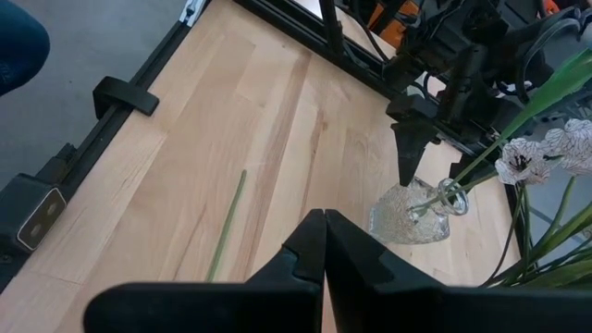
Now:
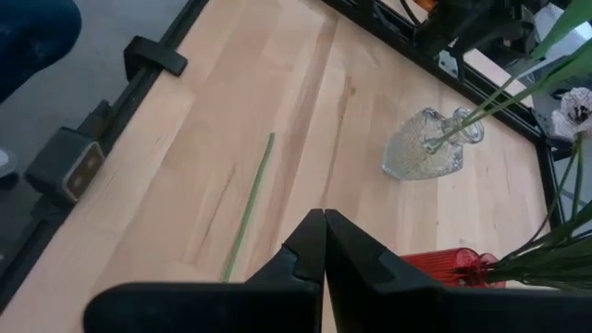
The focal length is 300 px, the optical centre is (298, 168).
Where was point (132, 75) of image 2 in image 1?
[102, 113]
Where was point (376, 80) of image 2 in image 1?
[347, 114]
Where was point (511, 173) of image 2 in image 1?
[479, 200]
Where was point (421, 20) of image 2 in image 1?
[389, 57]
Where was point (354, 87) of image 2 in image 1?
[326, 121]
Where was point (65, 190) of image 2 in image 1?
[20, 240]
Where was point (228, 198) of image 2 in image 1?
[199, 238]
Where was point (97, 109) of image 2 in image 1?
[60, 153]
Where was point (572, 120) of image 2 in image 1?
[513, 168]
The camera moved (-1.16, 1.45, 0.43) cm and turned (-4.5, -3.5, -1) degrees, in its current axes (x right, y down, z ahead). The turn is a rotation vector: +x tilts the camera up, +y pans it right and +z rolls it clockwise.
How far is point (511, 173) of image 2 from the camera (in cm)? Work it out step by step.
In image 1: (479, 200)
Lens distortion: small
With the camera's turn undone = (479, 200) rotated by (4.5, 3.5, 1) degrees = (503, 181)
Shift in x = 503 - 511 = -8 px, too small to triangulate
Estimated depth ≈ 57.5 cm
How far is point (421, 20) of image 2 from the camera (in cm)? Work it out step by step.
In image 1: (389, 57)
Lens distortion: small
With the camera's turn undone = (389, 57) rotated by (4.5, 3.5, 1) degrees = (415, 28)
Shift in y = 28 - 20 = 8 px, too small to triangulate
Estimated depth ≈ 59.4 cm
